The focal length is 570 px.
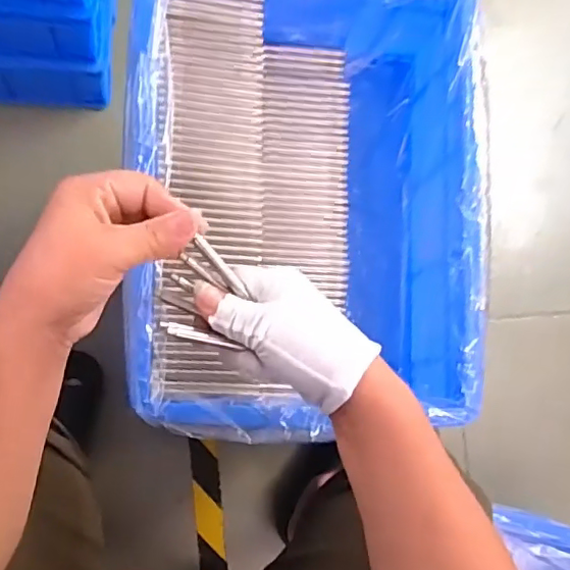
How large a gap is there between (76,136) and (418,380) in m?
0.64

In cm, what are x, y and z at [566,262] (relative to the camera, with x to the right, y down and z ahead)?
(47.7, -2.2, 106.8)

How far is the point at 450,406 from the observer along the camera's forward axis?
0.52 meters

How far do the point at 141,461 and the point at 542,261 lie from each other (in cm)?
76.6

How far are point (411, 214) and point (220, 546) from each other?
0.54 meters

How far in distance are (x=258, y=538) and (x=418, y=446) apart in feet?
1.96

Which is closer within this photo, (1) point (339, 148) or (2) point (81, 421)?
(1) point (339, 148)

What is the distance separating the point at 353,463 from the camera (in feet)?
1.21

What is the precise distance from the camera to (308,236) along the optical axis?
0.61m

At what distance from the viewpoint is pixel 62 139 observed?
902 millimetres

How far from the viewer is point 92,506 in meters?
0.45

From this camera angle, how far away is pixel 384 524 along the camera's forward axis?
1.187 feet

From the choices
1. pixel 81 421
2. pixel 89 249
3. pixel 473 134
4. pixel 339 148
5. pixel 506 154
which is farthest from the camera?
pixel 506 154

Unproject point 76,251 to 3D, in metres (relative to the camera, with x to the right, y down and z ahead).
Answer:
(-0.115, -0.016, 0.314)

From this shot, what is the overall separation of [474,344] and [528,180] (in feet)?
2.22

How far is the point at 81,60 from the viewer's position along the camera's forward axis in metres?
0.82

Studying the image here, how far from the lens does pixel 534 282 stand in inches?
42.57

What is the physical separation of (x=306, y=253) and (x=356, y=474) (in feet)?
0.93

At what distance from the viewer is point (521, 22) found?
1.22m

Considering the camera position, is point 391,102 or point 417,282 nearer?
point 417,282

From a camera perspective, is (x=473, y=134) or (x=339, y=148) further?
(x=339, y=148)

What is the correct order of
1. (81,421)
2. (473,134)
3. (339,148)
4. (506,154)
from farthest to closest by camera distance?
(506,154), (81,421), (339,148), (473,134)

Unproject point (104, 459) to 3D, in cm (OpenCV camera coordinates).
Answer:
(-26.7, 25.9, 79.0)
